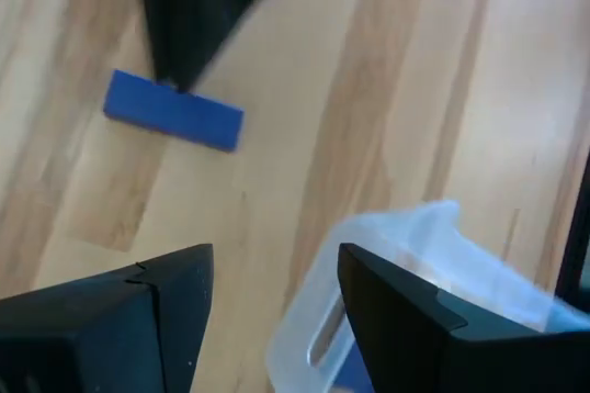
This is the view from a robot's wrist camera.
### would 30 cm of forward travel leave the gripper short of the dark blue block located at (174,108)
No

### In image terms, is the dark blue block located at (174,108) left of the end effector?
Yes

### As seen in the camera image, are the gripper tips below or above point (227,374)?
Above

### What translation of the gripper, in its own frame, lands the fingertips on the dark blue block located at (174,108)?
Left by 4.9 cm; up by 3.5 cm; forward by 10.8 cm

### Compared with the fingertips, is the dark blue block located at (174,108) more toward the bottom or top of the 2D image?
Top

